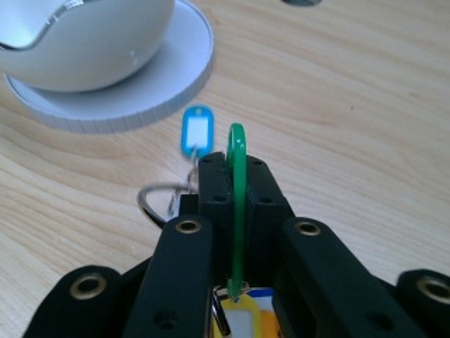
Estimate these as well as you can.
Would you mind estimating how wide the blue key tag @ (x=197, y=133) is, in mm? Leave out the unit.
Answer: 21
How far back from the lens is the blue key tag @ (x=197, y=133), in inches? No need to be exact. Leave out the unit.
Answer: 8
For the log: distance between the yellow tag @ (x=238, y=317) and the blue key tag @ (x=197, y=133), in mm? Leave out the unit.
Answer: 113
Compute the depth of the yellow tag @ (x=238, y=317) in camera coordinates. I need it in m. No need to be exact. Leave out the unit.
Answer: 0.16
